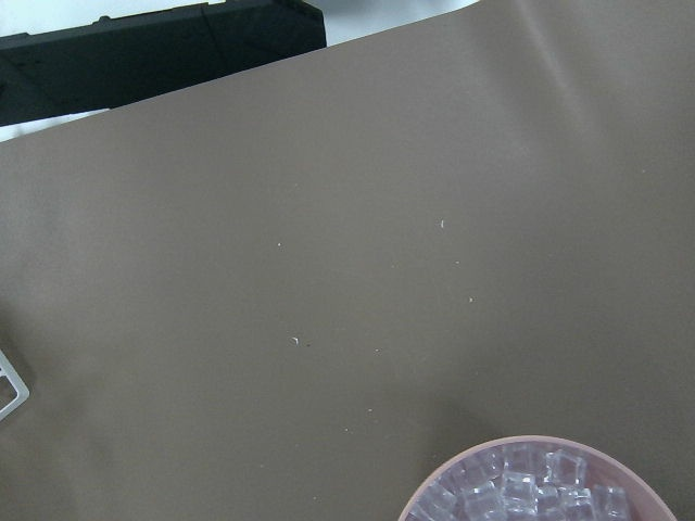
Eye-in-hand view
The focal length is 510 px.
What's the 3D distance point [103, 295] to point [644, 332] (inches)? -> Approximately 18.4 inches.
How much distance separates the camera from point [270, 230] (inches)? -> Approximately 17.8 inches.
How much distance lies between point [290, 410] and point [150, 40], point to point (inches)? -> Approximately 14.0 inches.
If you measured straight from point [270, 230] to point [393, 225] with a ruler, what would you get (inches)? -> Approximately 4.3 inches.
depth from camera for point [393, 225]
[inches] -> Approximately 17.8 inches.
Report the depth value at point [290, 410]. [inches] -> Approximately 16.6 inches.
